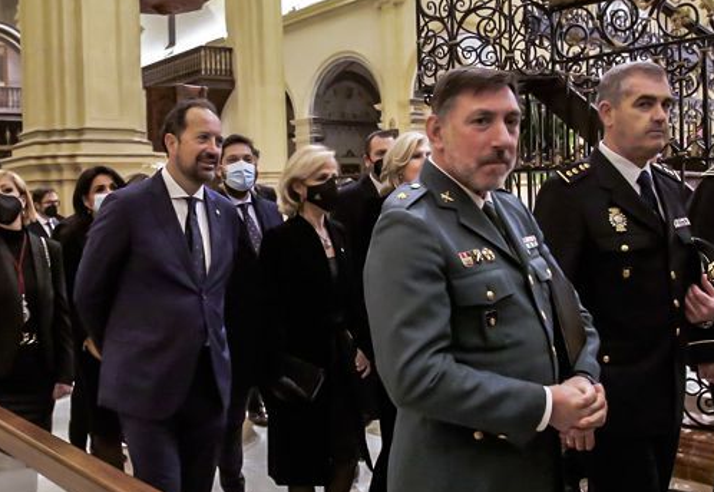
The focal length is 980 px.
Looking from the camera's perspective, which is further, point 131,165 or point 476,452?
point 131,165

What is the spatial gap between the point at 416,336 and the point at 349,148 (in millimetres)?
20236

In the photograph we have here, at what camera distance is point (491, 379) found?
6.37 ft

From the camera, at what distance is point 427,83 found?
22.6 feet

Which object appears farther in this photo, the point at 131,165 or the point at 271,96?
the point at 271,96

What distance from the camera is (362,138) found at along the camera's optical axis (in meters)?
22.2

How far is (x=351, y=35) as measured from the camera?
20450 millimetres

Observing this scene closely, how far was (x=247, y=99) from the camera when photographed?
16490mm

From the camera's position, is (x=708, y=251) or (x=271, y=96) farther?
(x=271, y=96)

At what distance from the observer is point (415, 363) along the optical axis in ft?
6.38

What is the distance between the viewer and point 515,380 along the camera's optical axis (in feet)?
6.43

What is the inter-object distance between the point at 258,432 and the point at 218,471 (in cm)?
113

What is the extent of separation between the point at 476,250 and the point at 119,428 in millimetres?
2322

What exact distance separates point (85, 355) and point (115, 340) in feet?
3.91

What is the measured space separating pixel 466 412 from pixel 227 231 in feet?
5.43

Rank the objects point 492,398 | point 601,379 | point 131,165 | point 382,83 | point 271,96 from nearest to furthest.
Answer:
point 492,398 < point 601,379 < point 131,165 < point 271,96 < point 382,83

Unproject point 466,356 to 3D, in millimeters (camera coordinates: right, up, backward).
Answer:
(222, -230, -2062)

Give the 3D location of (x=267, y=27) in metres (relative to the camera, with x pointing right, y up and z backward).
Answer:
(-1.56, 3.69, -17.11)

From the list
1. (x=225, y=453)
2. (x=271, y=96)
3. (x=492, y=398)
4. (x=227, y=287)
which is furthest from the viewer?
(x=271, y=96)

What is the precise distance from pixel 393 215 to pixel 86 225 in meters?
2.88

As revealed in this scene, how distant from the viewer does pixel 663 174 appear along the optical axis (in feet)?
9.73

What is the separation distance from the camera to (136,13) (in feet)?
25.1

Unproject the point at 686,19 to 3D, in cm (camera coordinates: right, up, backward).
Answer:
(158, 109, -520)
